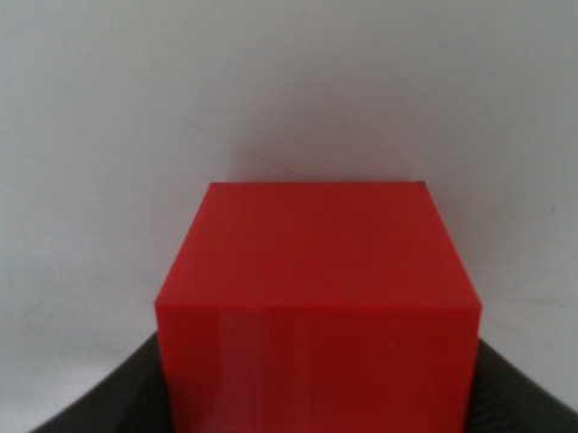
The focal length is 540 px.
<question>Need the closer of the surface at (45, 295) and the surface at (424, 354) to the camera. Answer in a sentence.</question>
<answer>The surface at (424, 354) is nearer.</answer>
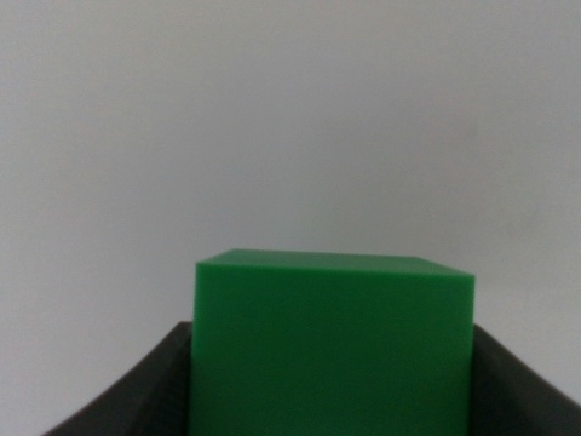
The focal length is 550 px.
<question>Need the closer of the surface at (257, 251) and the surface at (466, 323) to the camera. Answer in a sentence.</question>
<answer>The surface at (466, 323) is nearer.</answer>
